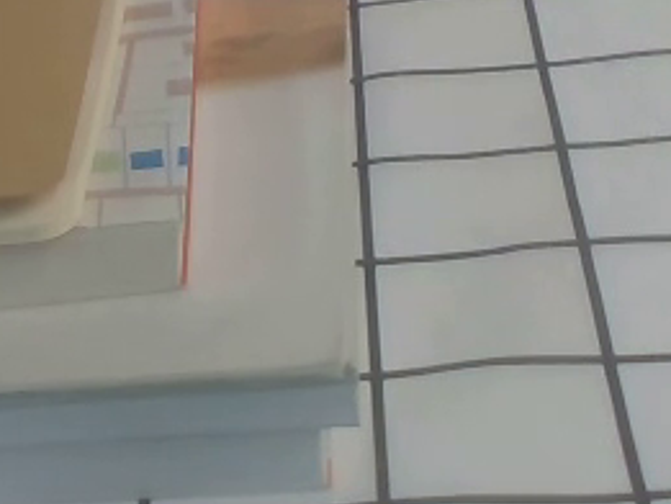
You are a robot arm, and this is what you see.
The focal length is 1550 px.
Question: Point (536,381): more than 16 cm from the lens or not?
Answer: yes

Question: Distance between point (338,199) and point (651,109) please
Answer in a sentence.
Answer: Measured point to point, point (338,199) and point (651,109) are 12.0 cm apart.

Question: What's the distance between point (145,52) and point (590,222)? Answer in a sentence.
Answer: The segment joining point (145,52) and point (590,222) has a length of 11.6 cm.

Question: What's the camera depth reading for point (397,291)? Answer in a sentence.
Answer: The range from the camera to point (397,291) is 37.7 cm.

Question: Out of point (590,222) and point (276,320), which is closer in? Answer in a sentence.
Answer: Measured from the camera, the closer of point (590,222) and point (276,320) is point (276,320).

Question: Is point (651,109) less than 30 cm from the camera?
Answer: no

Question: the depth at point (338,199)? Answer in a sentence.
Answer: In this image, the depth of point (338,199) is roughly 34.3 cm.

